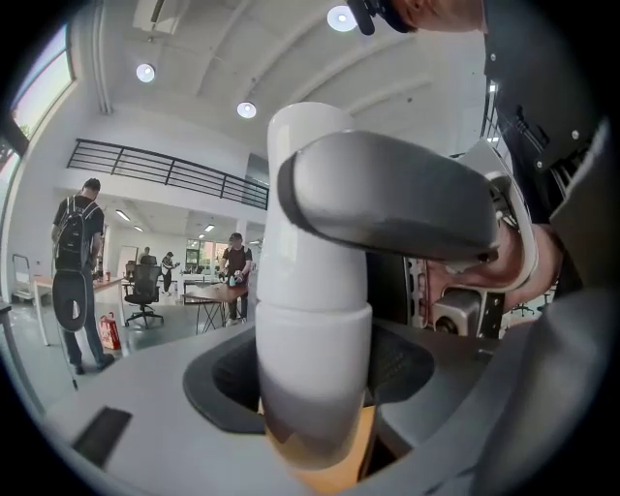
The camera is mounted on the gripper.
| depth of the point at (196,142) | 4.2 m |
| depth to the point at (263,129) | 5.8 m |
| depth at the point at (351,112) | 5.2 m |
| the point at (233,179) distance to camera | 5.5 m |
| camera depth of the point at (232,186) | 5.5 m |
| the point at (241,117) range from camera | 4.8 m |
